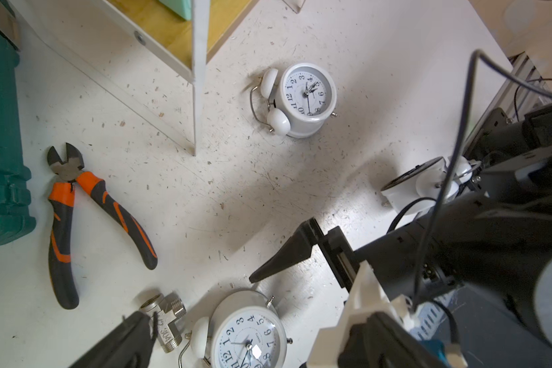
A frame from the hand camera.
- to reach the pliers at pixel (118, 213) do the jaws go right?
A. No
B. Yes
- A. No
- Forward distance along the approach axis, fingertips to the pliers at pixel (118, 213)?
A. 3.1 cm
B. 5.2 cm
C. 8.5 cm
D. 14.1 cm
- D. 14.1 cm
